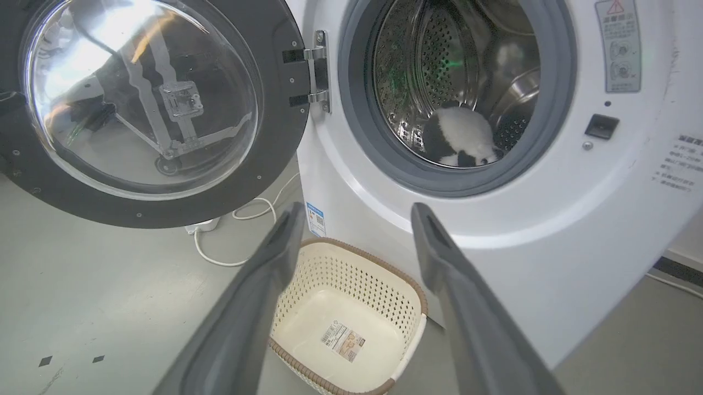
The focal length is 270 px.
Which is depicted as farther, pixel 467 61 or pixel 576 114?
pixel 467 61

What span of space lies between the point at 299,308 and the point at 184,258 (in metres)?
0.401

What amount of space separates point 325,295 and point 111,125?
1.714ft

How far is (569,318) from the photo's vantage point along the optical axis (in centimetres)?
34.6

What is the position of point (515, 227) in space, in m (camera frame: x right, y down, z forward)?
(0.226, 0.043, 0.361)

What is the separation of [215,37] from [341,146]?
0.920ft

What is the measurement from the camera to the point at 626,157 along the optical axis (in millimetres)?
245

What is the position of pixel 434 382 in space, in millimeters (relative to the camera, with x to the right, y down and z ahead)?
(162, 355, 502)

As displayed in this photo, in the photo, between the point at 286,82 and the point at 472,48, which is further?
the point at 472,48

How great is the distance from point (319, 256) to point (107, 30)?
1.672 ft

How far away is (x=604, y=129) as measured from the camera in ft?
0.833

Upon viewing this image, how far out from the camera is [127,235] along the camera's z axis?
0.852 metres

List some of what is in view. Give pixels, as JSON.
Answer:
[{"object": "white cable", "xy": [209, 258]}]

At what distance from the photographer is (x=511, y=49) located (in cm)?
58.0

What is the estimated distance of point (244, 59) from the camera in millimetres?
383

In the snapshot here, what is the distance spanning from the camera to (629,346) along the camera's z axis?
523 mm

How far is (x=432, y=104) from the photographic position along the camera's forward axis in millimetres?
713

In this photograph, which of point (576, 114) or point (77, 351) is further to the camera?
point (77, 351)
